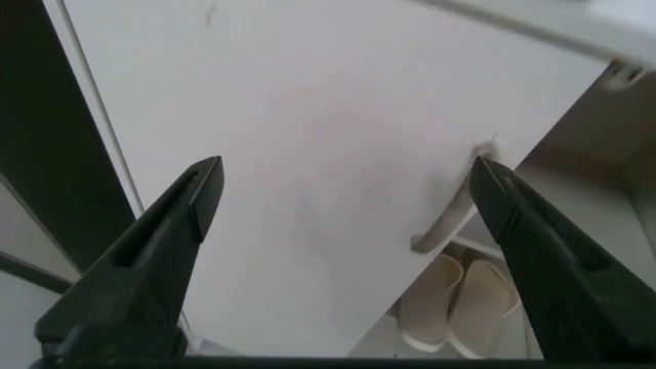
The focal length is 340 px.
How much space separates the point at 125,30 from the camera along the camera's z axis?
27.6 cm

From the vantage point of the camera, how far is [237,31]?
0.819ft

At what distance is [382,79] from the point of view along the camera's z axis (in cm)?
24.4

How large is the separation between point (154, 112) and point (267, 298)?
1.074 feet

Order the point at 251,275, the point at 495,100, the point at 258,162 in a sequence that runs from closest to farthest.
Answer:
the point at 495,100 < the point at 258,162 < the point at 251,275

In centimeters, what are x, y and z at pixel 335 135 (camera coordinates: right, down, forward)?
(0.8, -4.1, 28.9)

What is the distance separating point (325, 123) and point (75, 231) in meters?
0.521

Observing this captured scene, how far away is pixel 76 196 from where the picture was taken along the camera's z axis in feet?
1.780

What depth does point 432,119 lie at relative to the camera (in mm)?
255

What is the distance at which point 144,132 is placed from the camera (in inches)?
13.68

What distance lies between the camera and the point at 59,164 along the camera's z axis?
499 mm

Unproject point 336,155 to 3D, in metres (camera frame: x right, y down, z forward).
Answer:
(0.009, -0.026, 0.302)

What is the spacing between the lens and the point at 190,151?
0.347m

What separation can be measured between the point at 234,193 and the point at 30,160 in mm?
321

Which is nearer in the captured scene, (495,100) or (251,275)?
(495,100)

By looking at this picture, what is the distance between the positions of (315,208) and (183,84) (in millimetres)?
172

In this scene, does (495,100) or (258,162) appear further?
(258,162)

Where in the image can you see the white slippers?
(458, 301)
